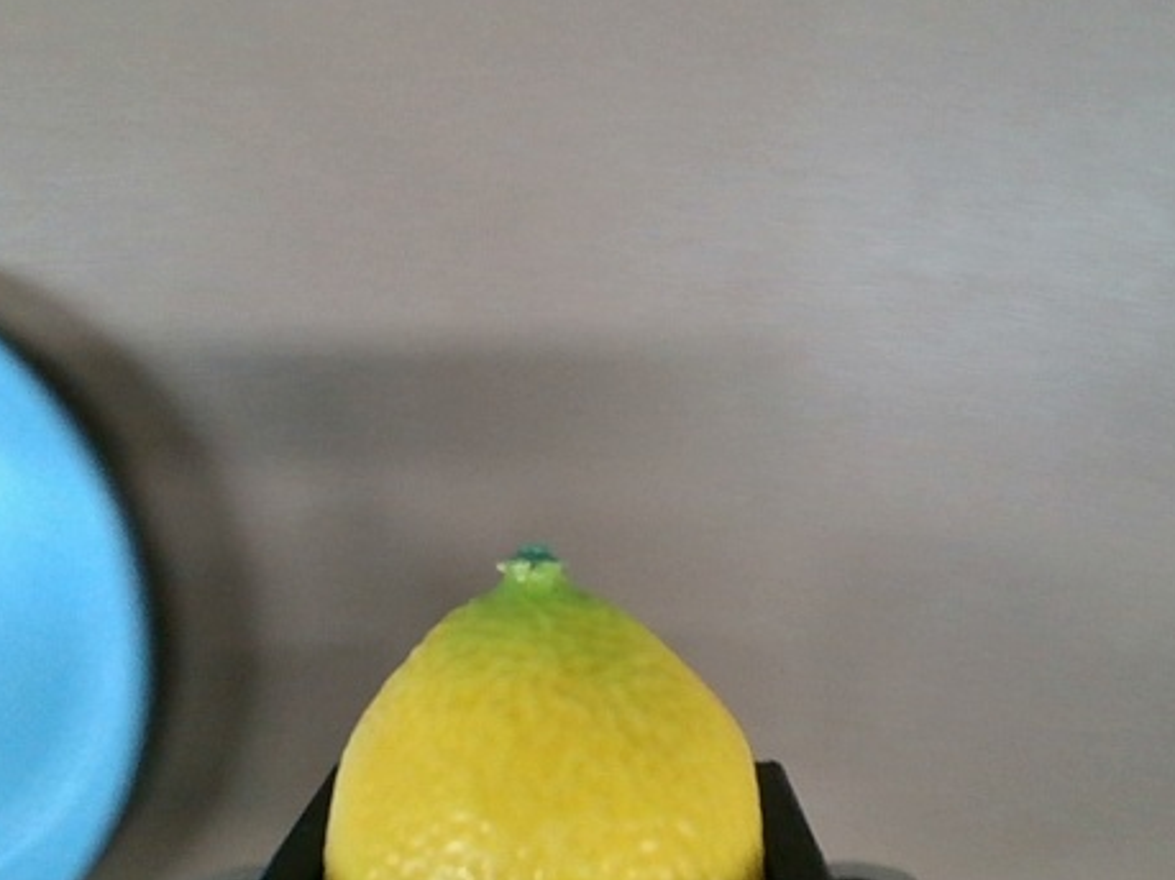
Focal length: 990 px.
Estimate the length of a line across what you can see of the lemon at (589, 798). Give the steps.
Real size ≈ 5.3 cm
Edge pixels: (334, 798), (756, 798)
Apparent size = 756 − 334 = 422 px
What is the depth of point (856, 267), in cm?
23.7
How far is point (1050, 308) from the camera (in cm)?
23.5
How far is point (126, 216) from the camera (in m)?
0.247
